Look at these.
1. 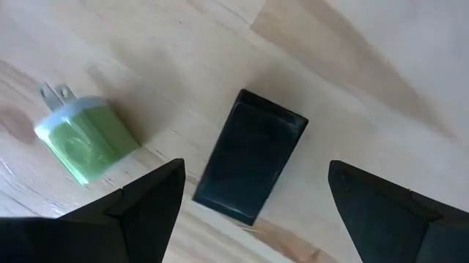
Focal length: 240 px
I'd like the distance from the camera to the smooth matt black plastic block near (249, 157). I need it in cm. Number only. 11.3
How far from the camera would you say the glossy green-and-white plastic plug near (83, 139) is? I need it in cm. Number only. 10.6
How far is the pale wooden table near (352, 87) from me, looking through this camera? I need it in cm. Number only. 11.7
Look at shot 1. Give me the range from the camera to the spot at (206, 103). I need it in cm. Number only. 12.6
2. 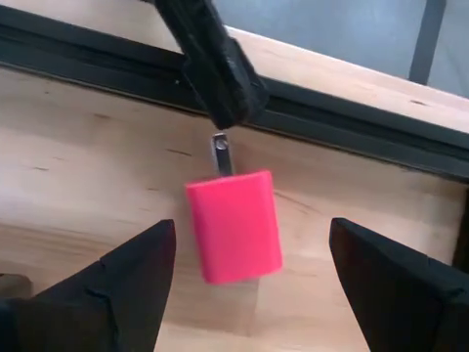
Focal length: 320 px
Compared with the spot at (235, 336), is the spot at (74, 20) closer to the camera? Yes
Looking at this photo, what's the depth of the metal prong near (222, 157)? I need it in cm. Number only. 13.9
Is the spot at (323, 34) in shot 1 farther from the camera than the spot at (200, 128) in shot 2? No
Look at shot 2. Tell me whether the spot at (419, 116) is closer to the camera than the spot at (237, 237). No
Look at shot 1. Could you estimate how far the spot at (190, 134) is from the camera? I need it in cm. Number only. 13.1
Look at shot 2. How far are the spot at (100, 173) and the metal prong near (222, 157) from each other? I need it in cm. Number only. 5.3
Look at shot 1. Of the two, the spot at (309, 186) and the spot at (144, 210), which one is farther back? spot at (309, 186)
